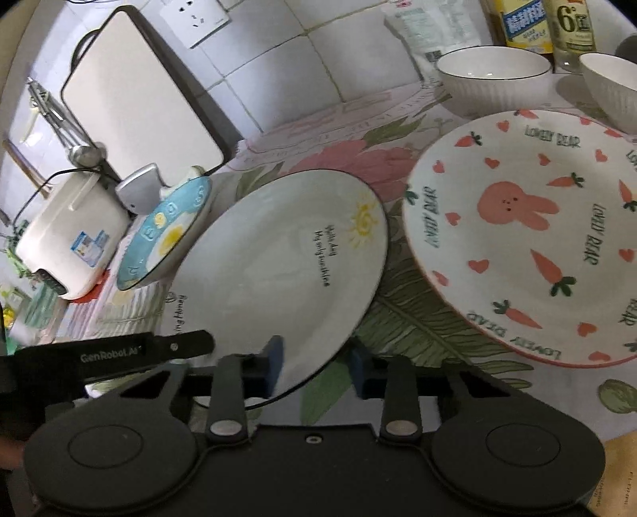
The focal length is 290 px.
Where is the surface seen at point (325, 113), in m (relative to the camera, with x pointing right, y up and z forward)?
(0.016, 0.245, 0.399)

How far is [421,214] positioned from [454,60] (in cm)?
21.8

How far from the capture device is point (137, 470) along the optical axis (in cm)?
3.9

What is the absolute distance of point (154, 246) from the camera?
1.366 ft

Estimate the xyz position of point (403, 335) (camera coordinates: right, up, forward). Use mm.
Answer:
(51, -33, 164)

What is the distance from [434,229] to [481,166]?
0.079 metres

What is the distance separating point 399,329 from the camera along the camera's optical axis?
168 mm

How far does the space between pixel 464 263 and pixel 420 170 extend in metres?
0.072

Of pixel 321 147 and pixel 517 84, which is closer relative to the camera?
pixel 517 84

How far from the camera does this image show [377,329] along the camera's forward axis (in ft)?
0.574

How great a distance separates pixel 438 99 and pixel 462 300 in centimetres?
28.7

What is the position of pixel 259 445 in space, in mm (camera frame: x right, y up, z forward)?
(-11, -34, 53)

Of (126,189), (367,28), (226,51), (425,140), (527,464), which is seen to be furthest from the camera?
(126,189)

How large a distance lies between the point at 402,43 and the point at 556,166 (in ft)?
0.967

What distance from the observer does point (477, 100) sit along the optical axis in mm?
199

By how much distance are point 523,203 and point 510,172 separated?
32 millimetres

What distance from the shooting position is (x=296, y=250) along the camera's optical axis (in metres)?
0.236

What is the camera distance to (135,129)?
1.403 feet

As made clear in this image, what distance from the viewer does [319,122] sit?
0.390 meters

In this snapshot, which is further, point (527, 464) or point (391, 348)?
point (391, 348)

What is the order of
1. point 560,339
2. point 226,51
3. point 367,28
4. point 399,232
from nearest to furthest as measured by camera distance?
point 560,339, point 399,232, point 367,28, point 226,51

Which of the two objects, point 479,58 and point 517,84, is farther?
point 479,58

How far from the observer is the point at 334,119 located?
14.68 inches
